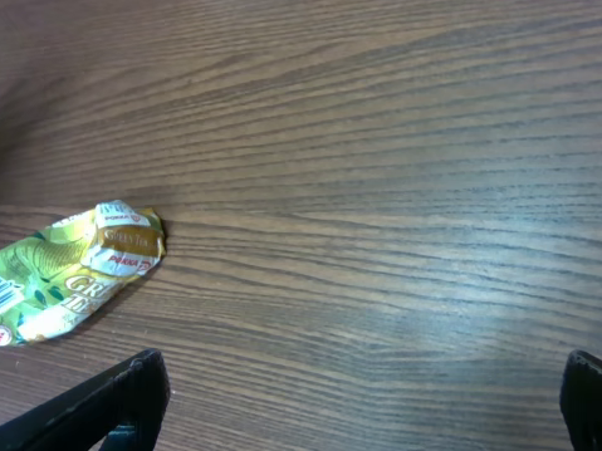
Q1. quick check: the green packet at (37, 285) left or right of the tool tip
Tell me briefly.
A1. left

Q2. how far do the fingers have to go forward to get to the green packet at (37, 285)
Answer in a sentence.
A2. That'd be 14.0 centimetres.

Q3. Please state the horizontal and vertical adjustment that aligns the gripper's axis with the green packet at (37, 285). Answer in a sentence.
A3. Move 20.4 centimetres left and 6.9 centimetres down.

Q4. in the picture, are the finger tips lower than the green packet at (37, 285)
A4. Yes.

